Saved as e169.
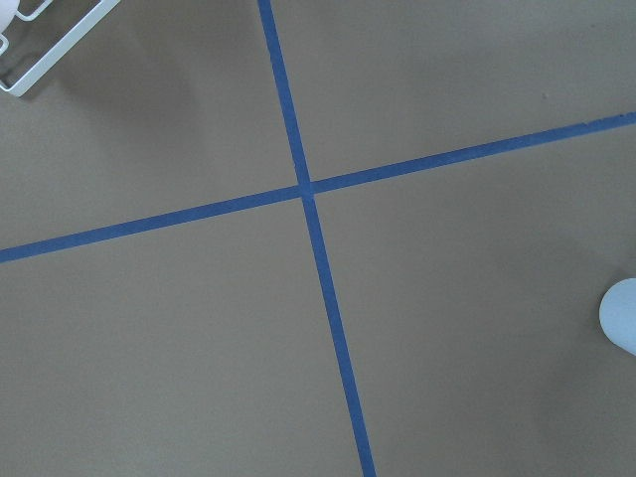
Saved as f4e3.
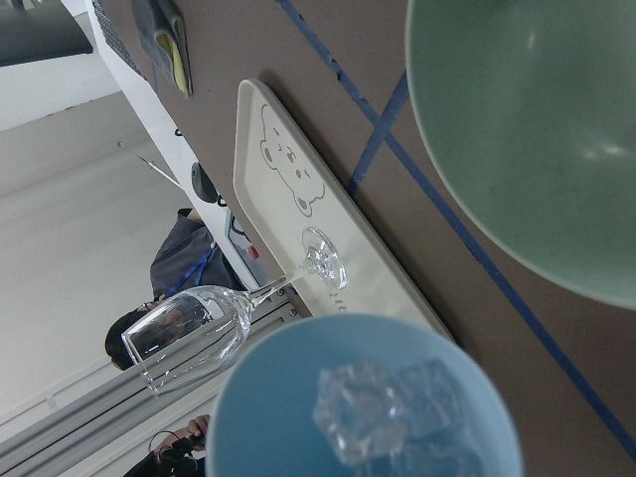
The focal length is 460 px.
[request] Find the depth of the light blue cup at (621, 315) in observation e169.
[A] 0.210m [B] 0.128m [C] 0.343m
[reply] C
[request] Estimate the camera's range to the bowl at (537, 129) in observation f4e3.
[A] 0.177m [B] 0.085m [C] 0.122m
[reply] A
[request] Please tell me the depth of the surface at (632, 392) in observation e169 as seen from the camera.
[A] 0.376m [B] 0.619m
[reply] A
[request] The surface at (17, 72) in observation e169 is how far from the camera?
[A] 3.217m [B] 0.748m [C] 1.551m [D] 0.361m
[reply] D
